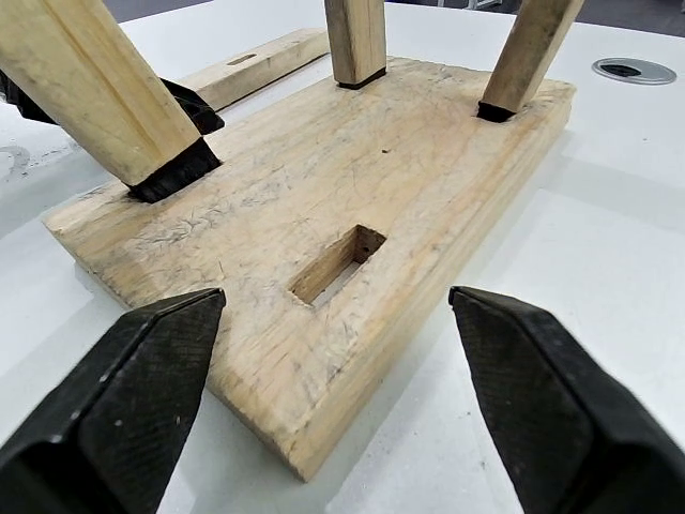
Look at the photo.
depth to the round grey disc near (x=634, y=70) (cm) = 25.5
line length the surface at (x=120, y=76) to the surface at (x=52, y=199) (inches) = 5.2
